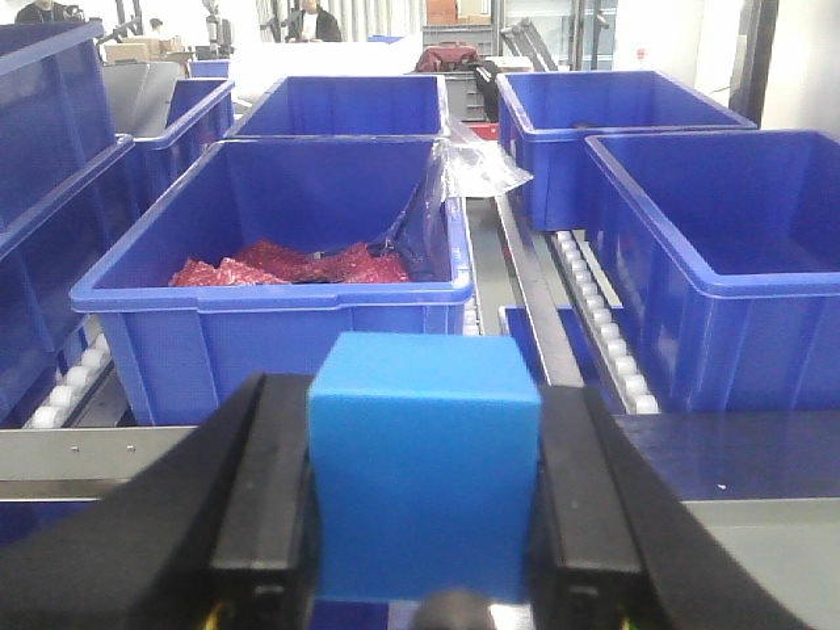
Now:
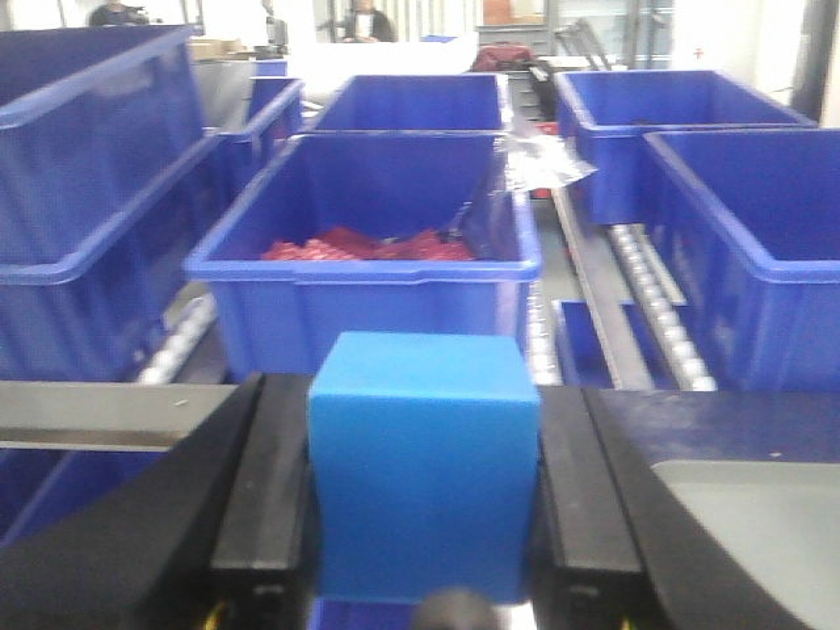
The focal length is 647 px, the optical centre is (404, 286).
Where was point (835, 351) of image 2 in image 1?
[781, 368]
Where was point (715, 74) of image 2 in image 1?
[656, 74]
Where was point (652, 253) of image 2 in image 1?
[595, 261]
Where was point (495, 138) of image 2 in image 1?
[432, 143]
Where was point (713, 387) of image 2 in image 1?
[656, 409]
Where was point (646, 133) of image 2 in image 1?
[587, 136]
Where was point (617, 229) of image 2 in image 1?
[559, 235]
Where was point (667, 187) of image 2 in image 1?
[607, 193]
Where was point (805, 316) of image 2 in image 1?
[749, 333]
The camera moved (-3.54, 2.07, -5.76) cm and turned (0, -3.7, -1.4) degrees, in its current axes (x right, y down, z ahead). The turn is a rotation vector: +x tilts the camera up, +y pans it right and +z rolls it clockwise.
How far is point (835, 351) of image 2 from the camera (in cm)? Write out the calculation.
In image 1: (781, 368)
Lens distortion: small
With the camera's turn undone = (781, 368) rotated by (0, 3.7, 1.4) degrees = (837, 381)
Disparity in y = 381 - 351 = 30 px
Pixels from centre = 381 - 286 = 95 px
Depth = (focal length * move down - pixels from centre * move ahead) / disparity = (647 * 2.07 - 95 * (-5.76)) / 30 = (1339.29 - (-547.2)) / 30 = 1886.49 / 30 = 62.9 cm
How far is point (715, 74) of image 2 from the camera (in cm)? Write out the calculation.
In image 1: (656, 74)
Lens distortion: small
With the camera's turn undone = (656, 74) rotated by (0, 3.7, 1.4) degrees = (711, 75)
Disparity in x = 711 - 715 = -4 px, too small to triangulate
Depth by eye: about 129.0 cm
